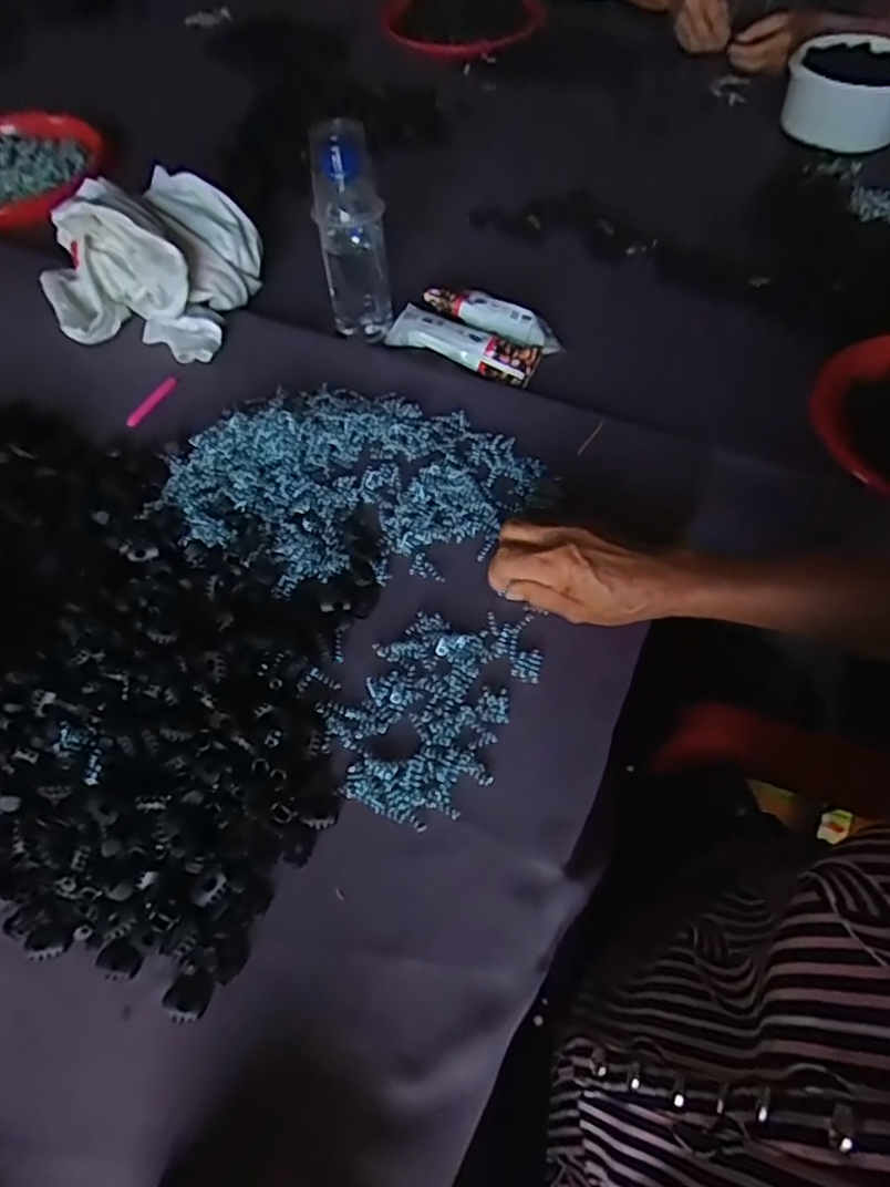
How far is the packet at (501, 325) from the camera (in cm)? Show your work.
Edges: (423, 293), (560, 345)
Physical size ≈ 14.4 cm
Size in pixels = √((560 - 423)² + (345 - 293)²) = 147 px
Focal length ≈ 690 px
Distance = focal length × physical size / size in pixels = 690 × 14.4 / 147 = 67.6 cm
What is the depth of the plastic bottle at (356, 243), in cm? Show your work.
Edges: (340, 118), (359, 338)
Physical size ≈ 20.1 cm
Size in pixels = √((359 - 340)² + (338 - 118)²) = 221 px
Distance = focal length × physical size / size in pixels = 690 × 20.1 / 221 = 62.8 cm
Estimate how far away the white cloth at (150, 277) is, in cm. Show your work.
Edges: (40, 278), (260, 278)
Physical size ≈ 21.5 cm
Size in pixels = 260 - 40 = 220 px
Distance = focal length × physical size / size in pixels = 690 × 21.5 / 220 = 67.4 cm
